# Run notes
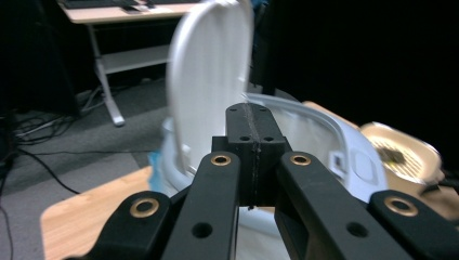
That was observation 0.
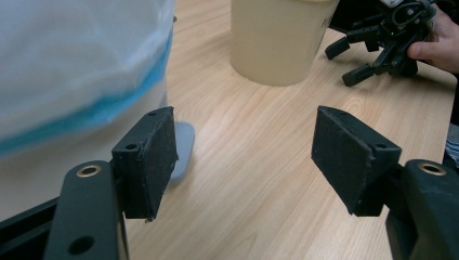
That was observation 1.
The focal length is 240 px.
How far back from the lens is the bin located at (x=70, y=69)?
Approximately 88 mm.

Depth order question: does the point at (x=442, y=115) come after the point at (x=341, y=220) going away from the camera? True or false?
True.

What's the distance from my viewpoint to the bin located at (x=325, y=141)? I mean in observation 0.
Approximately 295 mm.

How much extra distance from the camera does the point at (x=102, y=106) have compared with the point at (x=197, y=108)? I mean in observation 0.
Approximately 1724 mm.

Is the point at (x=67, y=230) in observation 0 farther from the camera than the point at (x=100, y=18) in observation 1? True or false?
True.

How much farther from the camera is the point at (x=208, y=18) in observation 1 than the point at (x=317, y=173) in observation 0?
435 mm.

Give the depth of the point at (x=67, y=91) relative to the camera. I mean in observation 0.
Approximately 1475 mm.

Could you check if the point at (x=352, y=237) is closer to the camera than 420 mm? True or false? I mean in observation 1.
True.

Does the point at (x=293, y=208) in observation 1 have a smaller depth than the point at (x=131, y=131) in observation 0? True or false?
True.

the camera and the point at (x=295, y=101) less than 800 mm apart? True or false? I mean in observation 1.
True.

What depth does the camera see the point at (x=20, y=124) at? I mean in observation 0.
Approximately 1655 mm.

